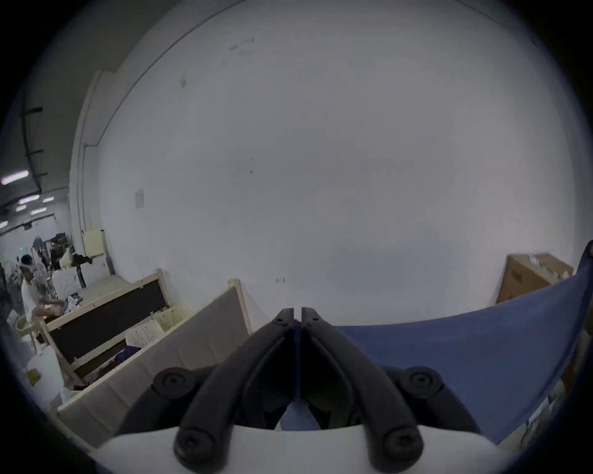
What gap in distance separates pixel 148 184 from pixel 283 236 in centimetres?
126.8

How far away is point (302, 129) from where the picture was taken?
653mm

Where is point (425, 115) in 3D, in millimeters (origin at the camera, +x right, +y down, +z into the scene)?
(529, -504, 473)

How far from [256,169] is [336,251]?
51.9 cm

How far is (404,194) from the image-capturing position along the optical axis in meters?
0.597

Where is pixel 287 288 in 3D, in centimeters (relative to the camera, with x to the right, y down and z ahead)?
(-4.9, 25.7, 86.3)

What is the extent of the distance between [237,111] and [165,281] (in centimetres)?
145.0

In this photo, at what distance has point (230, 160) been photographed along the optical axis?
79.0cm

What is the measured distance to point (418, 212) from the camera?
594 millimetres

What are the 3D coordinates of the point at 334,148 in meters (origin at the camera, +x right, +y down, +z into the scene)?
(0.149, -0.358, 0.639)

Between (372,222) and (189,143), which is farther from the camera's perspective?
(189,143)

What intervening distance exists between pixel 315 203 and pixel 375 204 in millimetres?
248

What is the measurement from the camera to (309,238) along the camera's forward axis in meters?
0.764

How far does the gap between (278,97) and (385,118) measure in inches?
19.02

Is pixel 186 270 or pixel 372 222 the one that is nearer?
pixel 372 222

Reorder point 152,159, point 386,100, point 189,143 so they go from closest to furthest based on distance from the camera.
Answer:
point 386,100 < point 189,143 < point 152,159

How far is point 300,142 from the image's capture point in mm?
671

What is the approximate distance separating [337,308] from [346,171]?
63.2cm

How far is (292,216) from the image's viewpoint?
0.763 m

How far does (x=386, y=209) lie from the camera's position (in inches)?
24.97

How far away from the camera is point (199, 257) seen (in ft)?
3.337

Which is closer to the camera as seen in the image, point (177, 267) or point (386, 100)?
point (386, 100)

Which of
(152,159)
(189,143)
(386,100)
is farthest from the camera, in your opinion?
(152,159)
